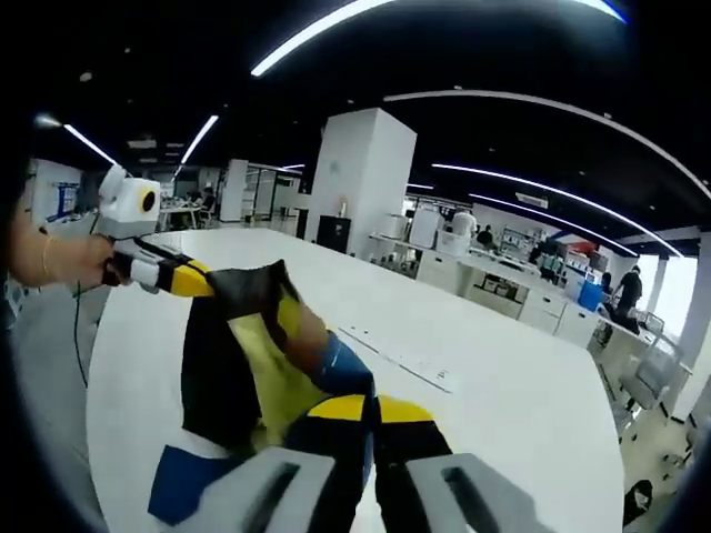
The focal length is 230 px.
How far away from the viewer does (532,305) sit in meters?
1.75

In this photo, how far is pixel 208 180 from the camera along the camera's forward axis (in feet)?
16.07

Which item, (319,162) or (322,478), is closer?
(322,478)

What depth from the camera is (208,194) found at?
4381mm

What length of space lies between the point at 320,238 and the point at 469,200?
4847 millimetres

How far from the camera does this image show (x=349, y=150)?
8.702 feet

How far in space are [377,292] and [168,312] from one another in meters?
0.67

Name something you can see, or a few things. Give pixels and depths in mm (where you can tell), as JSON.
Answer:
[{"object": "table", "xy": [500, 410], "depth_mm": 337}, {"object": "garment", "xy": [260, 355]}]

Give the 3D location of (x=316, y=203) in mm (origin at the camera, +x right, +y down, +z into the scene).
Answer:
(-699, -1144, 3073)

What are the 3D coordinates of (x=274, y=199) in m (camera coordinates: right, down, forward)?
(-2.521, -2.394, 5.817)

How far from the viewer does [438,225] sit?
234.1cm

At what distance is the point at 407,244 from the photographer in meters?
2.46

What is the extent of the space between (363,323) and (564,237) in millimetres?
7000

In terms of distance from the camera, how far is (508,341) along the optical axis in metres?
0.62

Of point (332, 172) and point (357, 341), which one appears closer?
point (357, 341)

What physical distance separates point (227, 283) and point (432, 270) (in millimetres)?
2285

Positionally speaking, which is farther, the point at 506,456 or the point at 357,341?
the point at 357,341

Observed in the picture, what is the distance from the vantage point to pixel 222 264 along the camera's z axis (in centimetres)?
80.0
